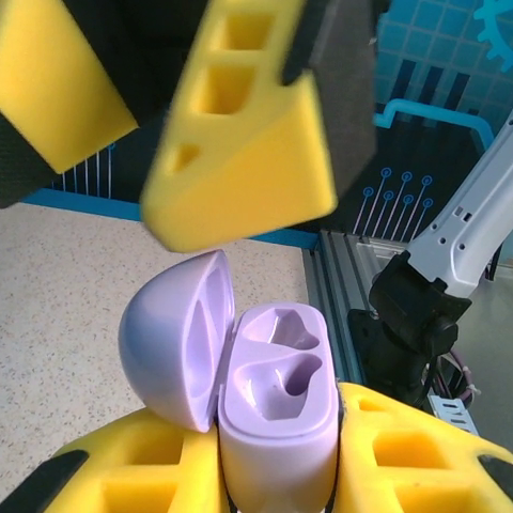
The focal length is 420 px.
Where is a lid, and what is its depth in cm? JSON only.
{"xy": [176, 323], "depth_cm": 6.5}
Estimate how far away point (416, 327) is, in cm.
39.0
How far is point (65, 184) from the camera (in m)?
0.686
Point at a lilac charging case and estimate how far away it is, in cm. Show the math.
Pixel: (265, 368)
Endpoints: (158, 276), (334, 472)
Size in pixels = √((334 - 158)² + (472 - 276)²) = 263 px
Real size ≈ 4.5 cm
Distance from the camera = focal length × real size / size in pixels = 420 × 4.5 / 263 = 7.2 cm
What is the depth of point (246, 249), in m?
0.648
